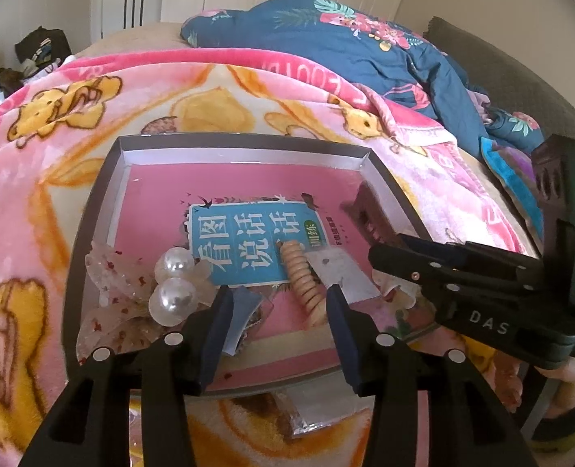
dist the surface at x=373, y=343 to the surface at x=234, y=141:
0.23 m
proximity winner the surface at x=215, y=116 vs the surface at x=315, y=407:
the surface at x=315, y=407
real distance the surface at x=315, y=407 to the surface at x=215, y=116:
0.35 m
